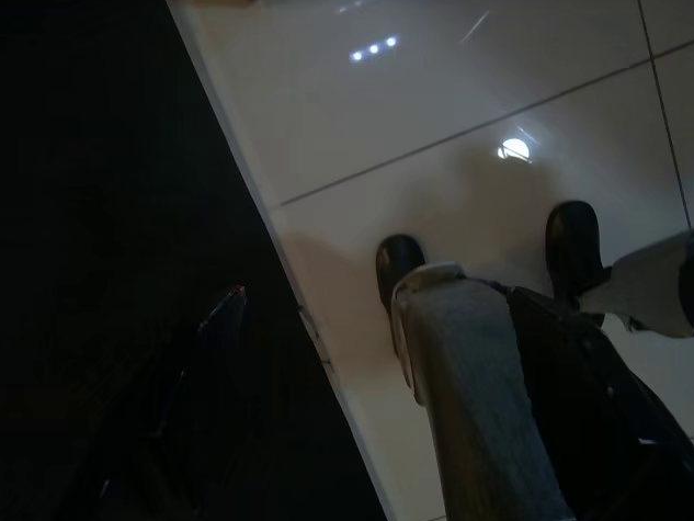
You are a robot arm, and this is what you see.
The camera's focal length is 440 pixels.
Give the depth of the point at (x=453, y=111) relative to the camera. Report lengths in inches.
23.4 inches
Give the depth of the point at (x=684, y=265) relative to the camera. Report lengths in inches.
12.6 inches
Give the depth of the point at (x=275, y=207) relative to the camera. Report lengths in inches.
23.7 inches
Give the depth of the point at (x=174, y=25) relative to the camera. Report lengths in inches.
23.5 inches
